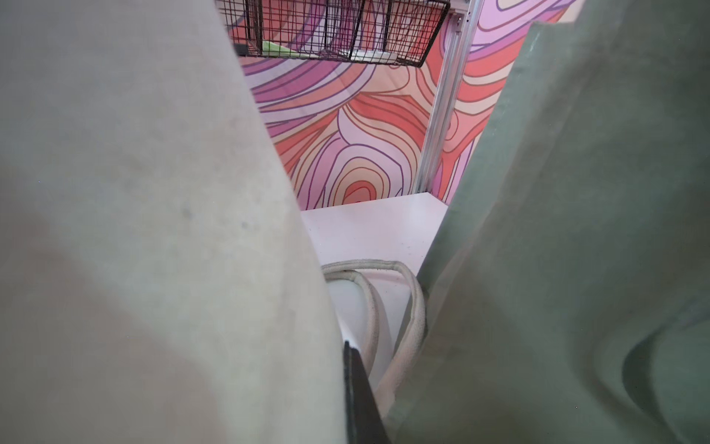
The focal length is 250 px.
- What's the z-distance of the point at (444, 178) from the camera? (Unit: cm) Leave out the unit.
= 64.3
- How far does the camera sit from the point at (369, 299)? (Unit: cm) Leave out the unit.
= 34.2
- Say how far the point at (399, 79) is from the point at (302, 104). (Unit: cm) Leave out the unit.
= 21.6
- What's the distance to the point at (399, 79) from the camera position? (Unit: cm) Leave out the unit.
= 53.1
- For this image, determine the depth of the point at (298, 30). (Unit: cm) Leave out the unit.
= 40.9
